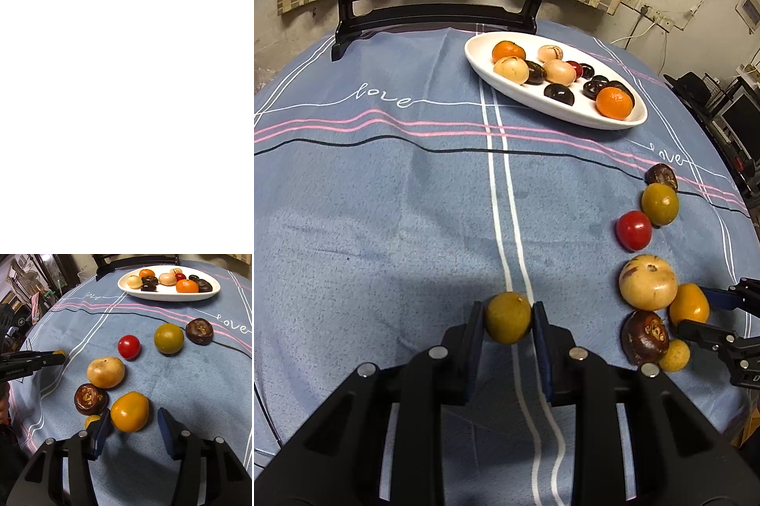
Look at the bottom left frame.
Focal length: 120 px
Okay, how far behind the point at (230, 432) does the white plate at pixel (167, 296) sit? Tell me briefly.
Around 73 millimetres deeper.
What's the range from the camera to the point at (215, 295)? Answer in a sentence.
It's about 162 millimetres away.
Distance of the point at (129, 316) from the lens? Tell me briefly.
Around 201 millimetres.
